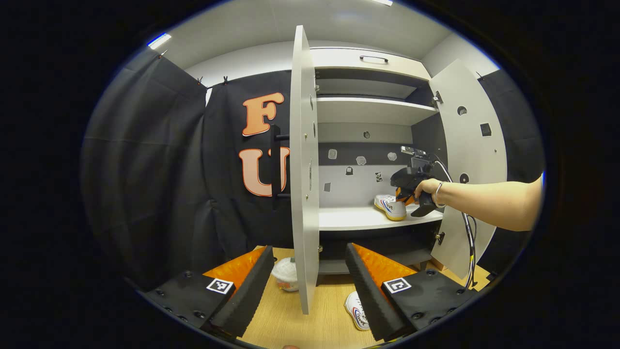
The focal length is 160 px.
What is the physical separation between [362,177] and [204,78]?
181.3 cm

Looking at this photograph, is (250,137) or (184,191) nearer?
(184,191)

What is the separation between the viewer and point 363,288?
0.261 feet

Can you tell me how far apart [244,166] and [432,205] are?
1029 mm

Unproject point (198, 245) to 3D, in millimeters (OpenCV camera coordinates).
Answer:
(-713, 503, 719)

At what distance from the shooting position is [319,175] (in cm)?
78.2

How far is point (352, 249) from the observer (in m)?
0.134

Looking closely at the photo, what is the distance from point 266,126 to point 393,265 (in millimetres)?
1046

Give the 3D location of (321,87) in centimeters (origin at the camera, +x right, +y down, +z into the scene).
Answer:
(6.6, -52.3, 67.5)

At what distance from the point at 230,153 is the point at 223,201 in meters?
0.394

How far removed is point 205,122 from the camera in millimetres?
979

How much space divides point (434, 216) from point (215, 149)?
4.414 ft

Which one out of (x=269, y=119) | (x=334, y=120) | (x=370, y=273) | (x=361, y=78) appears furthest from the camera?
(x=269, y=119)

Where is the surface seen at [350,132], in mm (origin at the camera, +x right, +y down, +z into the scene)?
(216, -263, 761)

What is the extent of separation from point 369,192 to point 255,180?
0.705m

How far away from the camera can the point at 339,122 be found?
761 mm

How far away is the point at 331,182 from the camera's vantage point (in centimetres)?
77.7

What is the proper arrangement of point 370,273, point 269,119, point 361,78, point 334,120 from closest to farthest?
point 370,273 < point 361,78 < point 334,120 < point 269,119

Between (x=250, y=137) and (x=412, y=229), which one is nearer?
(x=412, y=229)

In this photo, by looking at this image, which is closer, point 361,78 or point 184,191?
point 361,78

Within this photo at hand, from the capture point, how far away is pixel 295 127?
19.7 cm

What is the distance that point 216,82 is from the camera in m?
1.058

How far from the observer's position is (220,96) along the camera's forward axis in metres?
1.003
